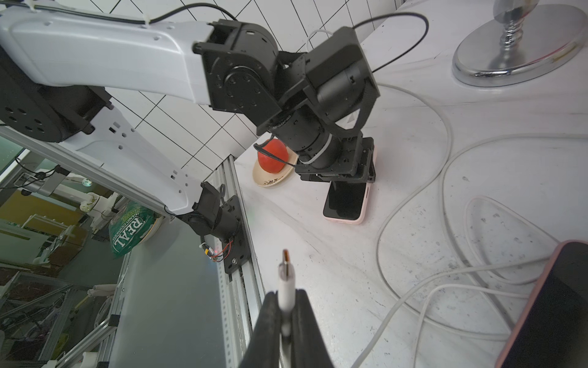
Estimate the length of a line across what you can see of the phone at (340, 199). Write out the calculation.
Real size ~ 7.4 cm
Edges: (326, 197), (366, 205)
Size in pixels = sqrt((366 - 326)**2 + (205 - 197)**2) = 41 px
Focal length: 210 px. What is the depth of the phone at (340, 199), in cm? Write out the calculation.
Depth = focal length * real size / size in pixels = 210 * 7.4 / 41 = 37.9 cm
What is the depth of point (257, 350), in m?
0.06
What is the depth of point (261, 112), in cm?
20.9
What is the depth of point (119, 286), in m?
0.74
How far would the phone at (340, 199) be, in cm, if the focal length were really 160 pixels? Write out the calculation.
Depth = focal length * real size / size in pixels = 160 * 7.4 / 41 = 28.9 cm
